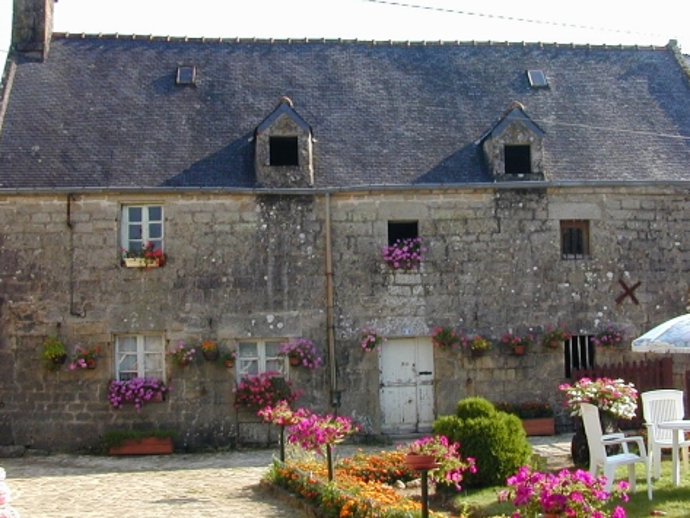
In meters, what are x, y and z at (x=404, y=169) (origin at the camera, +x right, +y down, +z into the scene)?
(1.05, -1.56, 18.53)

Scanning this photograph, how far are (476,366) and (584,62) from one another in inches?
288

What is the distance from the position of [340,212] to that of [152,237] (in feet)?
10.6

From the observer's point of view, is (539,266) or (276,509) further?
(539,266)

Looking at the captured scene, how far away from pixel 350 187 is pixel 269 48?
443cm

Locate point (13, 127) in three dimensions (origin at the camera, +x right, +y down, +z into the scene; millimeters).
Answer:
(-5781, -2293, 18521)

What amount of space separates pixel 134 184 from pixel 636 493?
33.8 ft

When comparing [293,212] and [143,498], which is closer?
[143,498]

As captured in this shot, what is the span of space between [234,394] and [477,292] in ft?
14.8

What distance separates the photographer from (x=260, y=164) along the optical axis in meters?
18.1

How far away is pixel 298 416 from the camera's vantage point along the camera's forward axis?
12931 millimetres

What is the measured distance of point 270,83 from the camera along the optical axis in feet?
66.0

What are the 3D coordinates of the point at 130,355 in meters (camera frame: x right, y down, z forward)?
(-3.59, 1.61, 17.72)

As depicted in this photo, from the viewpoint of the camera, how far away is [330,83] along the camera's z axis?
2031 centimetres

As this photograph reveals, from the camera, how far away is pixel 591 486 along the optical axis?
20.6 ft

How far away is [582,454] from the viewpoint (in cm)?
1246

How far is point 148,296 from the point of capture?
17618mm

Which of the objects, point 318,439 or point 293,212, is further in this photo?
point 293,212

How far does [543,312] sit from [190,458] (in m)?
6.50

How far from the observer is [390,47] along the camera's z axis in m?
21.4

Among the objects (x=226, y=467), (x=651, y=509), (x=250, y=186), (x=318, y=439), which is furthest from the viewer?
(x=250, y=186)

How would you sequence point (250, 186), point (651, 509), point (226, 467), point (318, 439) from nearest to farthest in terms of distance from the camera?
1. point (651, 509)
2. point (318, 439)
3. point (226, 467)
4. point (250, 186)

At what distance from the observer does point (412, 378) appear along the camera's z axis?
18.1 metres
